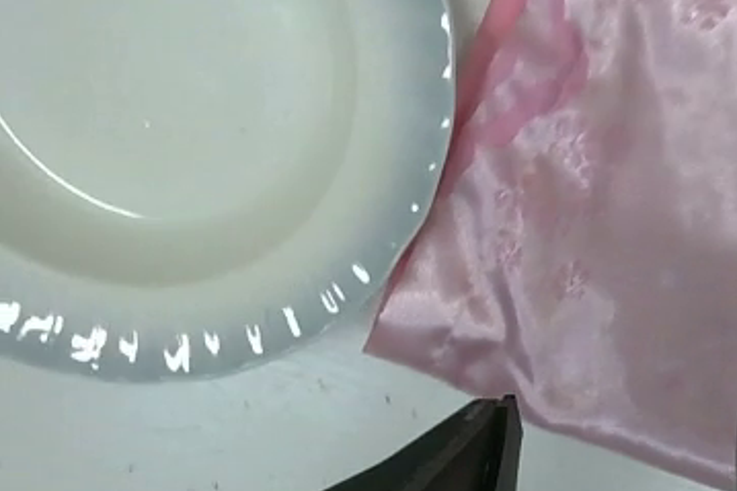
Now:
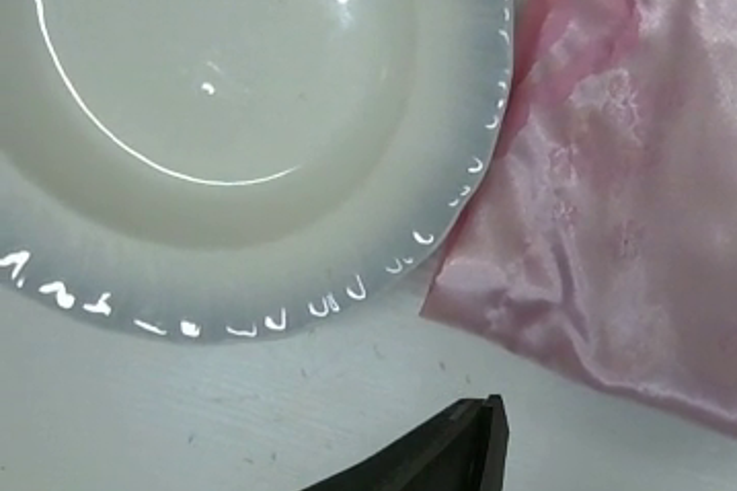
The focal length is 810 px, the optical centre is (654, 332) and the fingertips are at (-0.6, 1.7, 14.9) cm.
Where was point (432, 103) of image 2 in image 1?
[373, 144]
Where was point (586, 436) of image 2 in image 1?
[532, 471]
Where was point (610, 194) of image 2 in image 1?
[556, 235]
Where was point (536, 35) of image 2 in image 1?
[482, 76]
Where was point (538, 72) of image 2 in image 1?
[484, 113]
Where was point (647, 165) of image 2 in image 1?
[594, 207]
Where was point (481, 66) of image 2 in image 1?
[422, 110]
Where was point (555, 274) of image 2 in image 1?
[499, 313]
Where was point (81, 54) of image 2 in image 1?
[14, 90]
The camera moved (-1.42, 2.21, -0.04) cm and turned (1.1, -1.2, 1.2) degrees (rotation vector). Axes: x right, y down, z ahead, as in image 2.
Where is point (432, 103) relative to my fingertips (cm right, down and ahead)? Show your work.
Same point in image 1: (373, 144)
Lens distortion: small
Without the rotation = (373, 144) rotated by (-1.1, 1.2, -1.2) degrees = (389, 167)
Disparity in y = 167 - 103 = 64 px
Pixels from centre = 167 - 332 = -165 px
Depth = (focal length · move down - pixels from centre · move ahead) / disparity = (810 · 2.21 - (-165) · (-0.04)) / 64 = (1790.1 - 6.6) / 64 = 1783.5 / 64 = 27.9 cm
Right of the camera = (x - centre x) · depth / focal length = (432 - 654) · 27.9 / 810 = -7.6 cm
Down from the camera = (y - centre y) · depth / focal length = (103 - 332) · 27.9 / 810 = -7.9 cm
Offset = (right, down, depth) - fingertips = (-7.6, -7.9, 27.9) - (-0.6, 1.7, 14.9) = (-7.0, -9.6, 13.0) cm
Between the fingers? no
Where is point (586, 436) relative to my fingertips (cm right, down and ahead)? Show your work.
Same point in image 1: (532, 471)
Lens distortion: small
Without the rotation = (532, 471) rotated by (-1.1, 1.2, -1.2) degrees = (552, 489)
Disparity in y = 489 - 436 = 53 px
Pixels from centre = 489 - 332 = 157 px
Depth = (focal length · move down - pixels from centre · move ahead) / disparity = (810 · 2.21 - 157 · (-0.04)) / 53 = (1790.1 - (-6.28)) / 53 = 1796.38 / 53 = 33.9 cm
Right of the camera = (x - centre x) · depth / focal length = (586 - 654) · 33.9 / 810 = -2.8 cm
Down from the camera = (y - centre y) · depth / focal length = (436 - 332) · 33.9 / 810 = 4.4 cm
Offset = (right, down, depth) - fingertips = (-2.8, 4.4, 33.9) - (-0.6, 1.7, 14.9) = (-2.2, 2.7, 19.0) cm
Between the fingers? no
